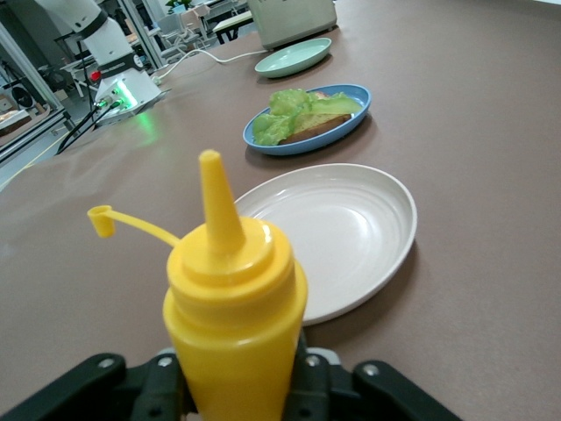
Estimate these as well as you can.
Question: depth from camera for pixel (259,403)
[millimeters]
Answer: 105 millimeters

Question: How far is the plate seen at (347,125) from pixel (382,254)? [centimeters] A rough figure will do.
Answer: 22 centimeters

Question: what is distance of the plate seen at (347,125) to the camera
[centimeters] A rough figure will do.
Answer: 44 centimeters

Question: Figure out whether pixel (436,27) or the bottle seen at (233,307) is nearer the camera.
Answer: the bottle seen at (233,307)

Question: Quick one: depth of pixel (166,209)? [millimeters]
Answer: 470 millimeters

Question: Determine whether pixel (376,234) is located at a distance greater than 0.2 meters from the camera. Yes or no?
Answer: yes

